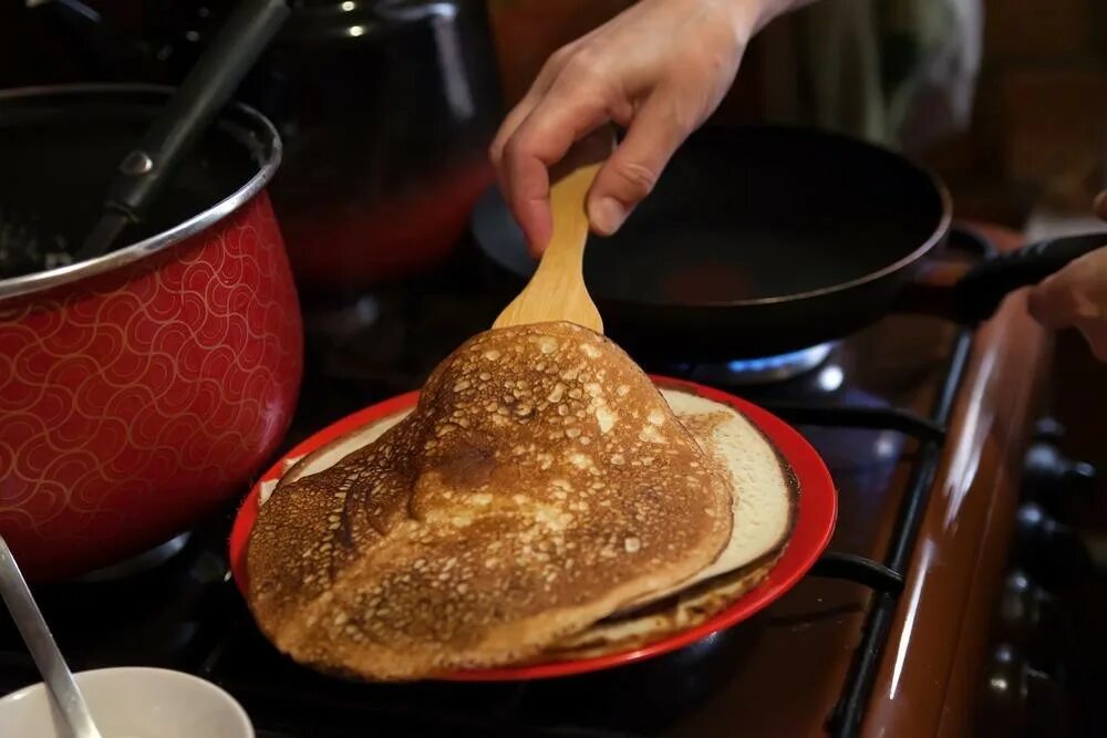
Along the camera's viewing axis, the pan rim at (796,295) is 81.4 cm out.
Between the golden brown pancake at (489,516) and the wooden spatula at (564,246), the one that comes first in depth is the golden brown pancake.
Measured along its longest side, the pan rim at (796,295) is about 23.2 cm.
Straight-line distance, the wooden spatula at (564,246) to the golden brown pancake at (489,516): 18.7 cm.
